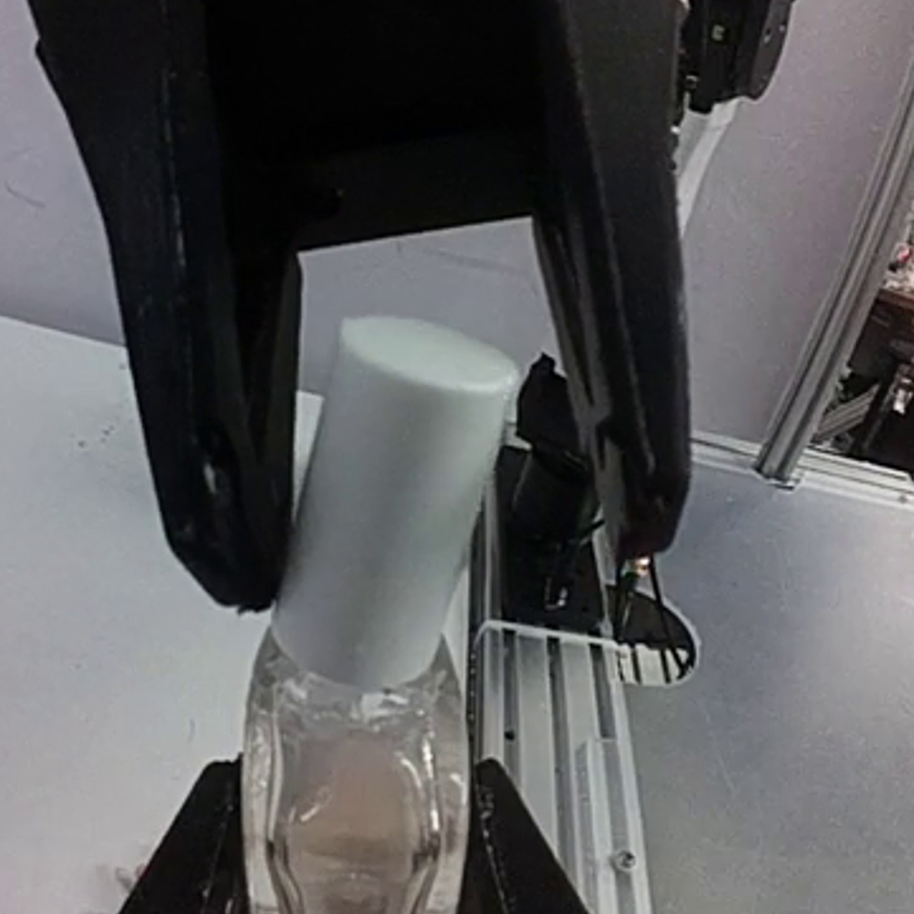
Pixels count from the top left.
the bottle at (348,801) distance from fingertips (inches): 1
